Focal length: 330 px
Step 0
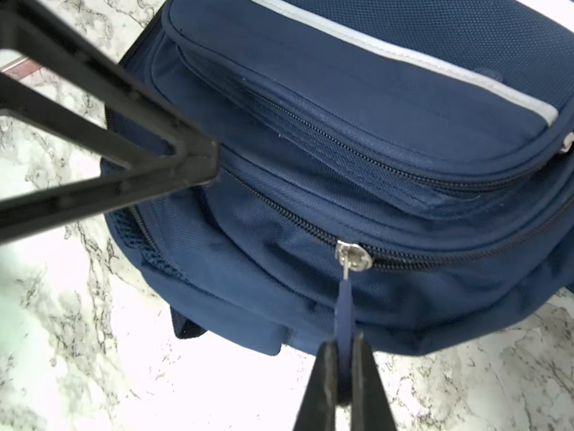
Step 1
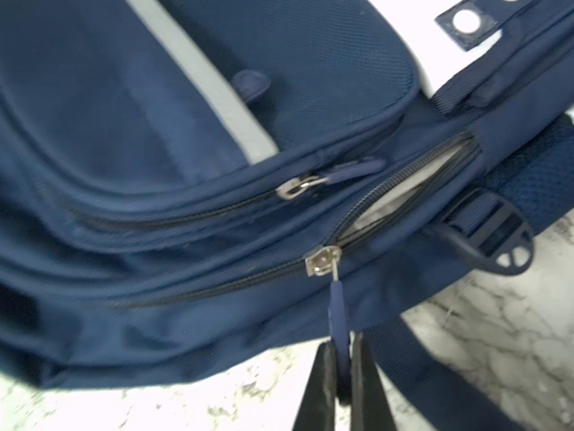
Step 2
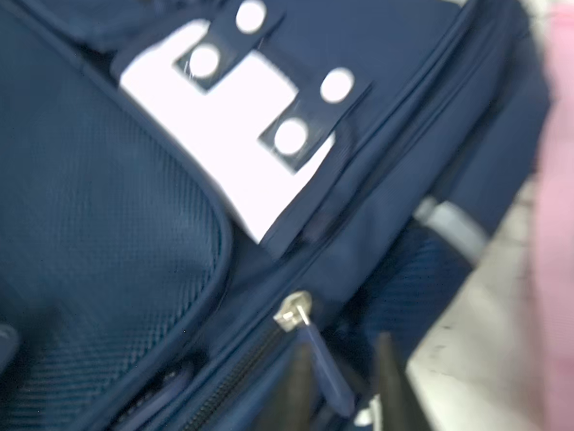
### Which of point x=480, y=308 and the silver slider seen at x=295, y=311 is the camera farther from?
point x=480, y=308

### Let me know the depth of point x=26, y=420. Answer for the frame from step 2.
143 millimetres

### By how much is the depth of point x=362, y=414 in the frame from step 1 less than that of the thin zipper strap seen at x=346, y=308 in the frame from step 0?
27 millimetres

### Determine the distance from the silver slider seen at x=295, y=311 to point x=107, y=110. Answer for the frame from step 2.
123 millimetres

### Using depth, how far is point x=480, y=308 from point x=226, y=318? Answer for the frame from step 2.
129 millimetres

